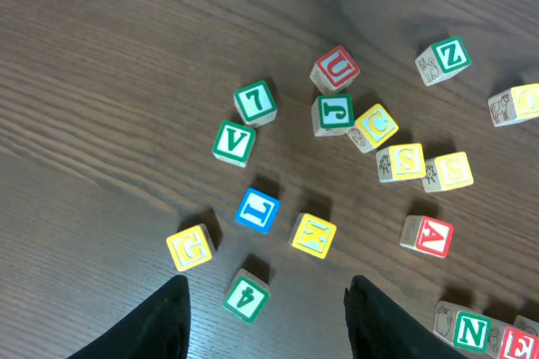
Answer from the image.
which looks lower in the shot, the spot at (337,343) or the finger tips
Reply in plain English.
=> The spot at (337,343) is lower in the shot.
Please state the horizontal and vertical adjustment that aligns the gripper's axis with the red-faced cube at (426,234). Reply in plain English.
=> The sideways and vertical offset from the gripper's axis to the red-faced cube at (426,234) is 5.4 inches right and 3.6 inches down.
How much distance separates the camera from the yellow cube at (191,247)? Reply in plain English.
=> The estimated depth of the yellow cube at (191,247) from the camera is 10.5 inches.
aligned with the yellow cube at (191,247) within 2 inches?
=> no
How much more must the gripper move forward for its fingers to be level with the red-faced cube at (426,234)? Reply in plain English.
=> The remaining forward travel before the fingers are even with the red-faced cube at (426,234) is 6.2 inches.
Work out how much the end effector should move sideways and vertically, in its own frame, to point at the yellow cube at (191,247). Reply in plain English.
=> To line the gripper up with the yellow cube at (191,247) in its own frame, it should move 2.4 inches left and 3.7 inches down.
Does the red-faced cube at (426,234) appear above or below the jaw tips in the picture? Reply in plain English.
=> In the picture, the red-faced cube at (426,234) is above the jaw tips.
